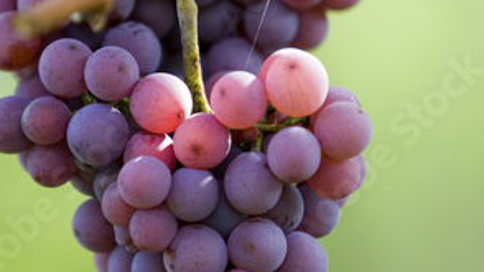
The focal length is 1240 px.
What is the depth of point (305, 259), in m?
0.316
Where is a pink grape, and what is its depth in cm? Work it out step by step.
Location: (160, 103)
Opposite edges: (132, 114), (188, 91)
Size in the image = √((188 − 132)² + (114 − 91)²) = 61 px
Actual size ≈ 1.5 cm
Distance from the camera = focal length × actual size / size in the image = 1240 × 1.5 / 61 = 30.5 cm
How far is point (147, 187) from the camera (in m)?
0.302
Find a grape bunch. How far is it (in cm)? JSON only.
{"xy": [172, 159], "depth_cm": 31.3}
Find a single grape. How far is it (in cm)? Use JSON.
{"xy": [196, 256], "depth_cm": 30.6}
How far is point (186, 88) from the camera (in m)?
0.312
